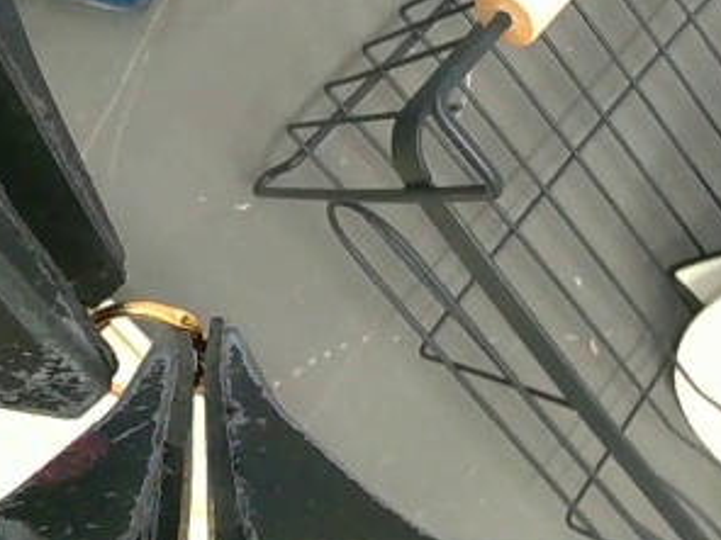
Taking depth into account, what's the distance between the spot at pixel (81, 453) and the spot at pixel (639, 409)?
46.5 centimetres

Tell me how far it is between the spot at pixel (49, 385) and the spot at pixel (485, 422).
37.2 centimetres

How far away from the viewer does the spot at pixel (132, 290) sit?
40.1 centimetres

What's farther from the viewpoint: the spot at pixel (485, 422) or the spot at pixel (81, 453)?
The spot at pixel (485, 422)

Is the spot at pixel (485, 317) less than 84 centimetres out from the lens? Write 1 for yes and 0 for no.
1

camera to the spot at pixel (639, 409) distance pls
52.2 centimetres

